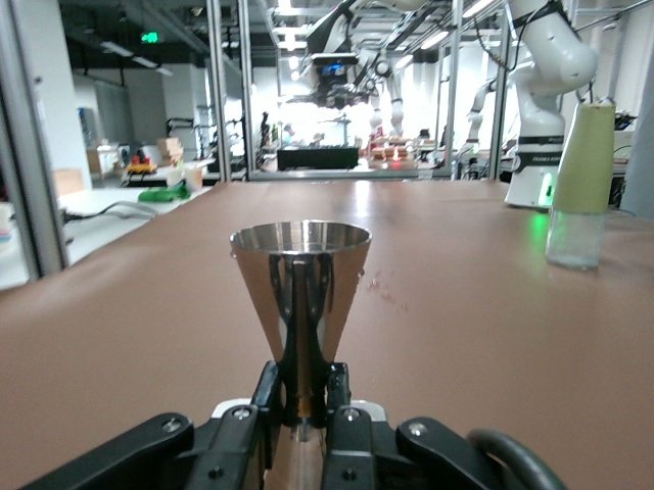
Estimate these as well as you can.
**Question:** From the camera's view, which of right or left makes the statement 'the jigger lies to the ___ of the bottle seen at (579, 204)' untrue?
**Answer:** right

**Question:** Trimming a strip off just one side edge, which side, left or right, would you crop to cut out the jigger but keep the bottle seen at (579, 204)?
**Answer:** left

